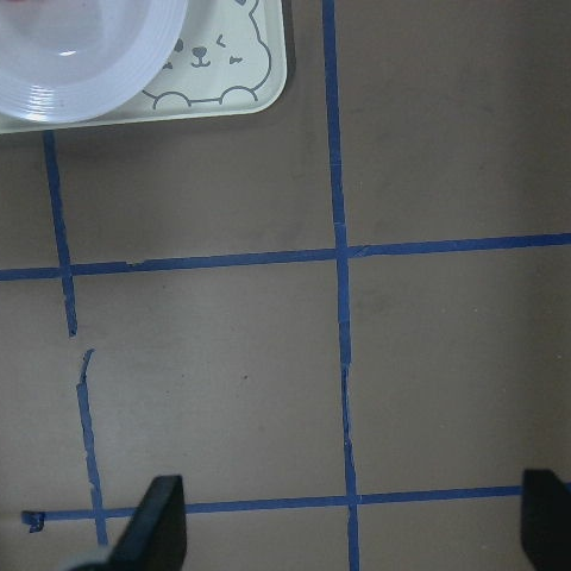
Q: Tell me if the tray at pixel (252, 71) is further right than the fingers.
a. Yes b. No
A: b
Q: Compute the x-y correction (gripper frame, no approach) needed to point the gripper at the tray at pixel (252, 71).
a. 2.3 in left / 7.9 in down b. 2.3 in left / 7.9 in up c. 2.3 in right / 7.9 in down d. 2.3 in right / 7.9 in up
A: b
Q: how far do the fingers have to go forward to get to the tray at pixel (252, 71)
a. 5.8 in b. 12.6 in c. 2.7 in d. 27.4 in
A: b
